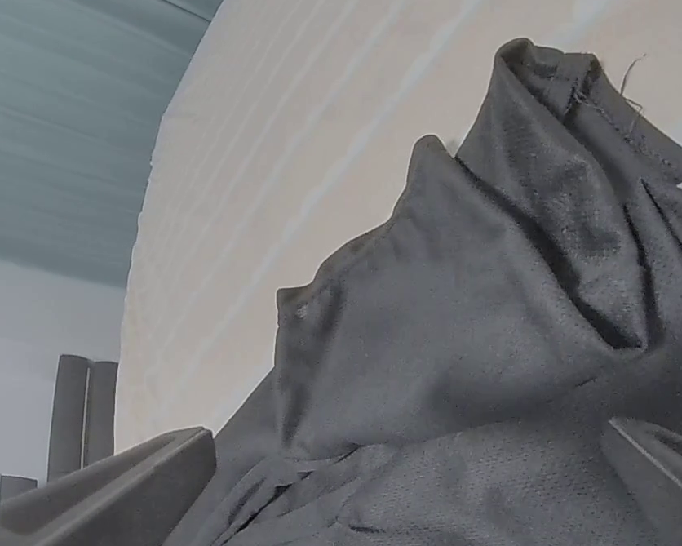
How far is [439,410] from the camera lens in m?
0.144

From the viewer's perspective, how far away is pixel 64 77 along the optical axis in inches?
55.75

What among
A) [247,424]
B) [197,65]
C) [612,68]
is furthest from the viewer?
[197,65]

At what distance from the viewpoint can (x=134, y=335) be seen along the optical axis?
0.776 m

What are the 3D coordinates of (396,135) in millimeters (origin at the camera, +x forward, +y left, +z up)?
(231, -31, 78)

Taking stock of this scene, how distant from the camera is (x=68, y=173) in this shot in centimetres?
176.2

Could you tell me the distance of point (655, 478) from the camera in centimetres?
6.3

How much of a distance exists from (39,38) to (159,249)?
1.268 metres

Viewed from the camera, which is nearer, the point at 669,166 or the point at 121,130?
the point at 669,166

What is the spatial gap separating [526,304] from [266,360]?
21.5 cm

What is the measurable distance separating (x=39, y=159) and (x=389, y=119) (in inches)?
80.00

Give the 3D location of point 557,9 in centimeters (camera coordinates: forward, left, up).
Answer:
(15.1, -9.6, 11.7)

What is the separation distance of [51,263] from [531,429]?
261.0 cm

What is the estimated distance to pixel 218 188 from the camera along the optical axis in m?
0.503

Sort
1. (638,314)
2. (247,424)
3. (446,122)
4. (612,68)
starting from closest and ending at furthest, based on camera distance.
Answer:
(638,314) < (612,68) < (446,122) < (247,424)

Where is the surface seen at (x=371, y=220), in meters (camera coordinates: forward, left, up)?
(0.231, -0.017, 0.029)

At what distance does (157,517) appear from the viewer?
7.5 cm

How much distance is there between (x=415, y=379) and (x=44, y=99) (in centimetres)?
194.6

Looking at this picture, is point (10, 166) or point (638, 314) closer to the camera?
point (638, 314)

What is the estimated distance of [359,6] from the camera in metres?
0.312

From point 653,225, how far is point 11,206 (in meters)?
2.422

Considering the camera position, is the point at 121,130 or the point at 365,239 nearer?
the point at 365,239

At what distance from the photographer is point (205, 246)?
1.581 feet
